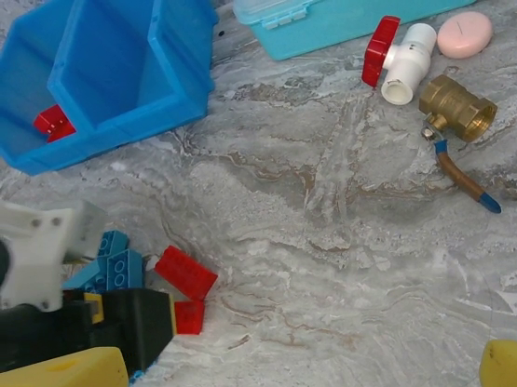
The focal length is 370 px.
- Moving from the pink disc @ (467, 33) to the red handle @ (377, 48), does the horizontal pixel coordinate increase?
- No.
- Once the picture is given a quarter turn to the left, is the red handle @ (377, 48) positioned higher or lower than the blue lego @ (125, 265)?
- Higher.
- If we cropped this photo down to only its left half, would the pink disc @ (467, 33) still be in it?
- No.
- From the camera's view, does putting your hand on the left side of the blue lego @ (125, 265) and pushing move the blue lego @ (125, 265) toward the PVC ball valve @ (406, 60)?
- Yes.
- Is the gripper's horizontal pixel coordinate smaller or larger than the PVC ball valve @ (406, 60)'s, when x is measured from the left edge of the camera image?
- Smaller.
